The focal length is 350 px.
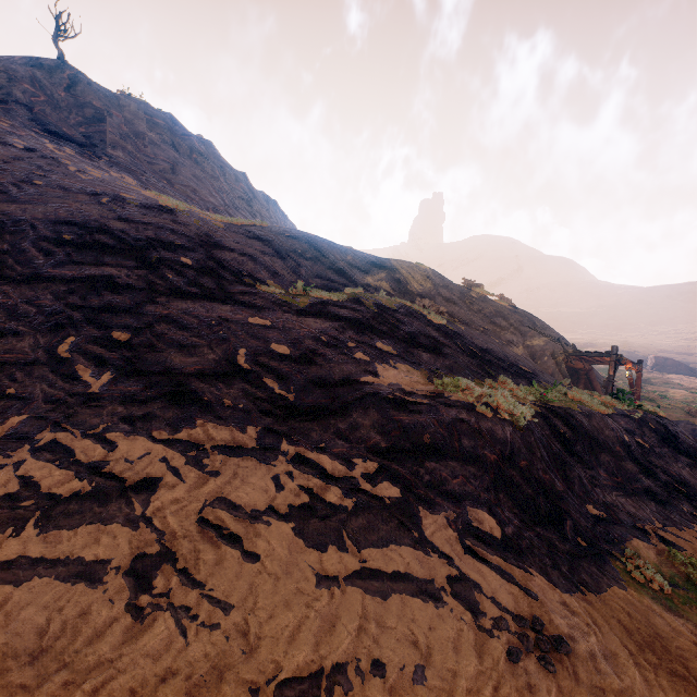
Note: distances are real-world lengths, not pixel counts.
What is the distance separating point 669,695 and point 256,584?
3825 millimetres

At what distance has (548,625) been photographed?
11.3 feet

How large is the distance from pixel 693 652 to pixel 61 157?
2354cm

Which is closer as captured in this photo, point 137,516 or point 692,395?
point 137,516

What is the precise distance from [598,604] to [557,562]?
21.5 inches

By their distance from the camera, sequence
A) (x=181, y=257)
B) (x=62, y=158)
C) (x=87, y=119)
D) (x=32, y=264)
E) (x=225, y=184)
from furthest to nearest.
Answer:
(x=225, y=184) → (x=87, y=119) → (x=62, y=158) → (x=181, y=257) → (x=32, y=264)

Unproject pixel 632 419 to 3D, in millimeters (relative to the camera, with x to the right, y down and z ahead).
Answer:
(7524, 1892, 9242)

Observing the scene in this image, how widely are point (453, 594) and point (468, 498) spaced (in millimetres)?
1530

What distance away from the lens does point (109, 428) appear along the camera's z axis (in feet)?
15.3

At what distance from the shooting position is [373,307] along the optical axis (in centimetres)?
1016

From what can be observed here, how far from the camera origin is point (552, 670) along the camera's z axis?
2.98 meters

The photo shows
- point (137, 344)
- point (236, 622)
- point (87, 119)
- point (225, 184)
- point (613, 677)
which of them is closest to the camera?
point (236, 622)

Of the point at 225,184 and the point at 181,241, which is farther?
the point at 225,184

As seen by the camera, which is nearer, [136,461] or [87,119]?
[136,461]

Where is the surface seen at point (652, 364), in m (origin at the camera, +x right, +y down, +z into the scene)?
(47.85, 2.48, 54.78)

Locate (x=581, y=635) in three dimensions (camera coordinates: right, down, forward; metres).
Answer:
(2.32, 2.86, 3.47)

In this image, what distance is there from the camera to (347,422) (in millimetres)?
5605

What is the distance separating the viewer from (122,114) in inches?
1009

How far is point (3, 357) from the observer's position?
5684 millimetres

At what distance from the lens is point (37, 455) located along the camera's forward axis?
13.3 ft

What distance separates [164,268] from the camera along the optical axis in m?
9.07

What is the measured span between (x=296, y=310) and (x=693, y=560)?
8376 mm

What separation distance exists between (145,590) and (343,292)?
920 cm
